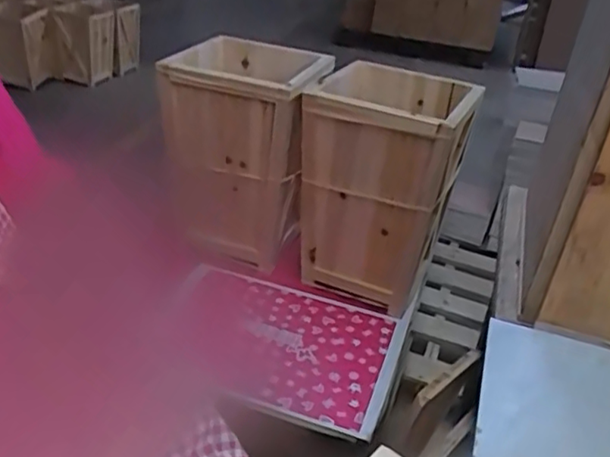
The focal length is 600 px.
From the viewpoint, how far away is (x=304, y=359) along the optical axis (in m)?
0.976

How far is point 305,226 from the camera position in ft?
3.561

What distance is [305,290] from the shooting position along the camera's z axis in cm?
113.0

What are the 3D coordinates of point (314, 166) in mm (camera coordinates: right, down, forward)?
(15, -104, 1010)

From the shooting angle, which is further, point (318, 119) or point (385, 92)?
point (385, 92)

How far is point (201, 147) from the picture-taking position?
1.098m

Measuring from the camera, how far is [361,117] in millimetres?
912

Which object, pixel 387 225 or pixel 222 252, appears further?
pixel 222 252

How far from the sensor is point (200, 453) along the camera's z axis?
12.44 inches

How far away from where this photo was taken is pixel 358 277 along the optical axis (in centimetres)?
108.3

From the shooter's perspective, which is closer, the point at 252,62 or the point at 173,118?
the point at 173,118

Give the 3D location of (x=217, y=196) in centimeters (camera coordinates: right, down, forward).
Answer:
(-16.8, -6.2, 114.2)

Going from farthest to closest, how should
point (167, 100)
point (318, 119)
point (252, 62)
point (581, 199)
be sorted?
point (252, 62), point (167, 100), point (318, 119), point (581, 199)

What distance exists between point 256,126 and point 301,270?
288mm

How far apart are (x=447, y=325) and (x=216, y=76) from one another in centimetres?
97.1

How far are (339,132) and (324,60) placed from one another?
9.01 inches

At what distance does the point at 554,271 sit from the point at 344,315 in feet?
1.607

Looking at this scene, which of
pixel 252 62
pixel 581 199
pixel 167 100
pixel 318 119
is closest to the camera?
pixel 581 199

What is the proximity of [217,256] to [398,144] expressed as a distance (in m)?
0.482

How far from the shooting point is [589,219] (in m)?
0.594

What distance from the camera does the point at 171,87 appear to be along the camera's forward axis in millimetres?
1022

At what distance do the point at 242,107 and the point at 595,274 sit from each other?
0.620m

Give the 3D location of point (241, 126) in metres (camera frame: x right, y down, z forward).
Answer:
(-0.110, -0.176, 1.032)
